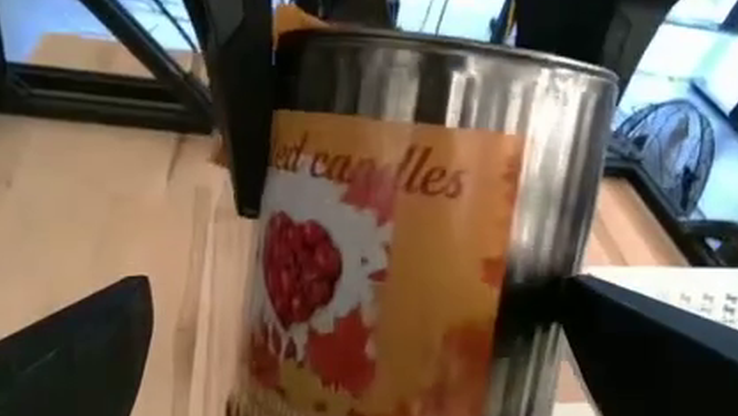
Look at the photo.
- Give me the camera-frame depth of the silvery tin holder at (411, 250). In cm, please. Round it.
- I'd say 10 centimetres.
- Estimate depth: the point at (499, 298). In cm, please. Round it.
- The point at (499, 298) sits about 11 centimetres away.
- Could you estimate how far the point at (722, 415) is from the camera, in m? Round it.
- It's roughly 0.08 metres from the lens.
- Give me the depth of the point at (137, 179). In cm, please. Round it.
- Roughly 52 centimetres.
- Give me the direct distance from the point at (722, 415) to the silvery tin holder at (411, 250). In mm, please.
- About 49 millimetres, straight-line.
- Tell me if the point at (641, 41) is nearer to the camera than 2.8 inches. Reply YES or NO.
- NO
